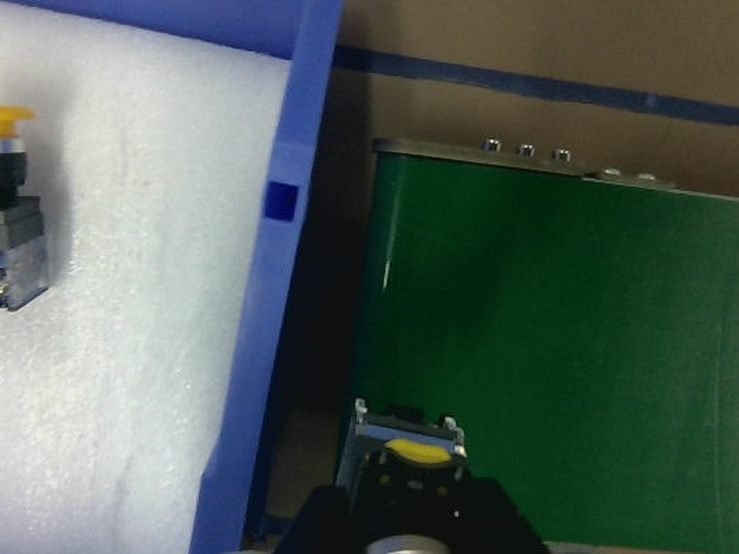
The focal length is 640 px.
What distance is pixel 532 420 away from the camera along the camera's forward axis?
263mm

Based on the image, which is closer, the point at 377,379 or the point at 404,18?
the point at 377,379

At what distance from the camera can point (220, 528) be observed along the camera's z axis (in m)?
0.187

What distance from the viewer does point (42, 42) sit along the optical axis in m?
0.268

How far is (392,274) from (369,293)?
0.013 metres

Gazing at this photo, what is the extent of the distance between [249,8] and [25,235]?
128 mm

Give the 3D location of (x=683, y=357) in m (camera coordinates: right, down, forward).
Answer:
(0.128, 0.033, 0.265)

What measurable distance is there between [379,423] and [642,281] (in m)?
0.141

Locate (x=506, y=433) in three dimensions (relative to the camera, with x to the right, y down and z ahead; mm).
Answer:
(56, 64, 262)

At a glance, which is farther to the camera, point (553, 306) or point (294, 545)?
point (553, 306)

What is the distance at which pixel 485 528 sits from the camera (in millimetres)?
133

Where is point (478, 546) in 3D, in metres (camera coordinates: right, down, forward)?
(0.022, 0.055, 0.130)

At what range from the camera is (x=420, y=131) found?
0.314 m

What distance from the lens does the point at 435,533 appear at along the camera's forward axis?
134mm

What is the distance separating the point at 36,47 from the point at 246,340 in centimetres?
17.9

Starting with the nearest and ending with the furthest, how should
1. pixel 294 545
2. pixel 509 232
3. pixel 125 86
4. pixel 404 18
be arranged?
pixel 294 545 < pixel 509 232 < pixel 125 86 < pixel 404 18

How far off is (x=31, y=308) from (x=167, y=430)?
0.267ft

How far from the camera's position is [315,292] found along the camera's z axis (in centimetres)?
31.9

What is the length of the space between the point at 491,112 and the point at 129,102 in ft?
0.549

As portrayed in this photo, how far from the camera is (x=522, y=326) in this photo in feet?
0.846

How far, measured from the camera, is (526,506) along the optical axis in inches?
10.50

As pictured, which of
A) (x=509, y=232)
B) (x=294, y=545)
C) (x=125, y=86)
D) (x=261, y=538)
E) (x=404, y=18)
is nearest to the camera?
(x=294, y=545)

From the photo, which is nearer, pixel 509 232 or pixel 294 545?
pixel 294 545
